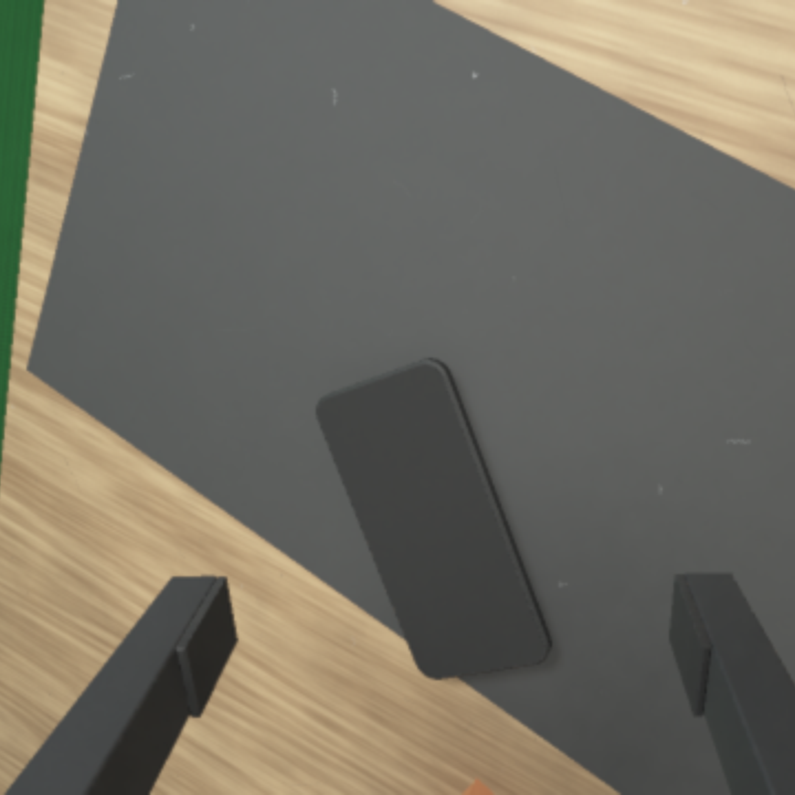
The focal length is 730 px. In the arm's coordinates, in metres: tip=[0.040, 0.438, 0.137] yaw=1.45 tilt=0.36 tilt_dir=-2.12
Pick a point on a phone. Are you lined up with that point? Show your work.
Phone: pixel (433, 522)
Where the gripper would land: (626, 384)
Offset right in the picture ≈ -0.092 m
Offset up in the picture ≈ -0.073 m
Picture right, in the arm's axes = (cos(yaw), sin(yaw)) = (cos(1.45), sin(1.45)) = (0.121, 0.993)
Picture up, in the arm's axes = (-sin(yaw), cos(yaw)) = (-0.993, 0.121)
Move = offset right × picture right + offset up × picture up = -0.092 × (0.121, 0.993) + (-0.073) × (-0.993, 0.121) = (0.061, -0.100) m
New position = tip + move = (0.040, 0.438) + (0.061, -0.100) = (0.101, 0.338) m
Length of the move = √(0.061² + (-0.100)²) = 0.117 m
Lined up (within 0.02 m)? 0.117 ≥ 0.02, so no
